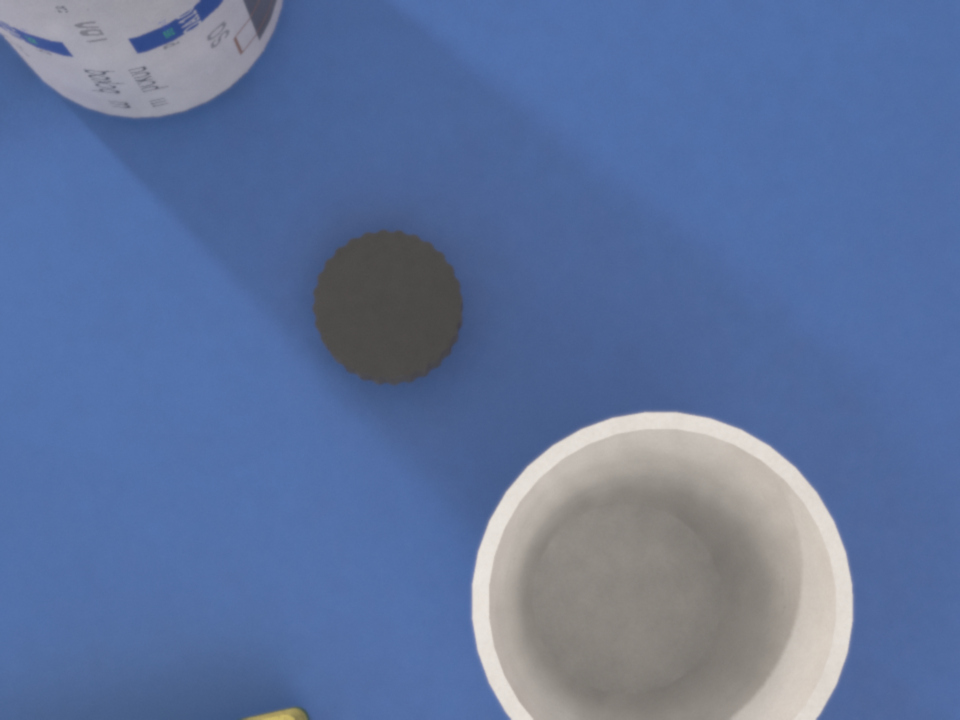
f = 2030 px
Prompt: Report the depth value at the spot at pixel [268, 153]. Give it in cm. Return JSON.
Response: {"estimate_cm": 47.0}

Prompt: Report the depth value at the spot at pixel [839, 574]. Give it in cm. Return JSON.
Response: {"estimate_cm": 36.9}

Prompt: Report the depth value at the cup seen at [662, 580]. Give it in cm. Return JSON.
Response: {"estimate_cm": 45.6}

Prompt: Report the depth value at the cap seen at [388, 307]. Give it in cm. Return JSON.
Response: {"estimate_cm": 45.1}

Prompt: Report the depth value at the spot at pixel [812, 651]. Give it in cm. Return JSON.
Response: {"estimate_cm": 37.8}

Prompt: Report the depth value at the spot at pixel [727, 22]. Give it in cm. Return JSON.
Response: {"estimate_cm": 47.4}

Prompt: Let me know the depth of the spot at pixel [685, 680]. Give it in cm. Return JSON.
Response: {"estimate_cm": 44.8}

